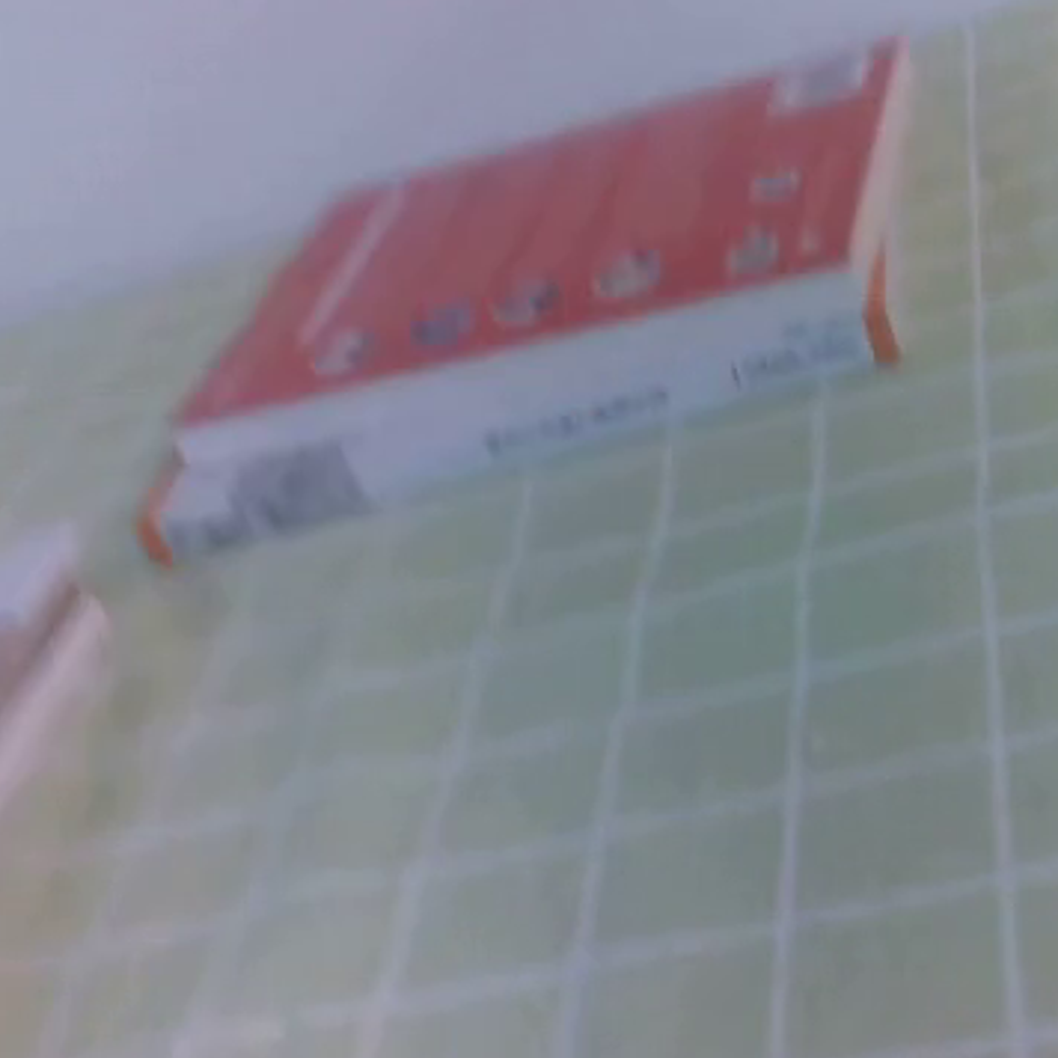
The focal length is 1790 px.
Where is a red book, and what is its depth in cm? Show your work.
Pixel: (569, 286)
Opposite edges: (185, 401), (896, 198)
Apparent size = sqrt((896 - 185)**2 + (401 - 198)**2) = 739 px
Actual size ~ 25.2 cm
Distance = focal length * actual size / apparent size = 1790 * 25.2 / 739 = 61.0 cm
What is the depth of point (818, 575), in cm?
46.1
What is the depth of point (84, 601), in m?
0.572
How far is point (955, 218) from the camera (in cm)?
59.9
